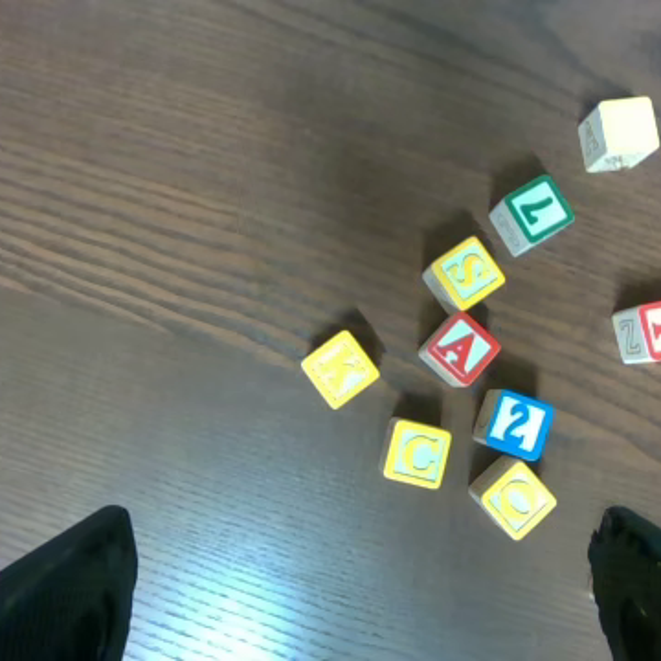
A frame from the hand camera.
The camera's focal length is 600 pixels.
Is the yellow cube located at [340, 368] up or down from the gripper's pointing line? You'd move down.
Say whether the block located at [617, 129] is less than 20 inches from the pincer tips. yes
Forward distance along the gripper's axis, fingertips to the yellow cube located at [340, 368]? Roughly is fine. 8 inches from the fingertips.
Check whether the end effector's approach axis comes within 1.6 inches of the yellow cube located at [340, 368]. no
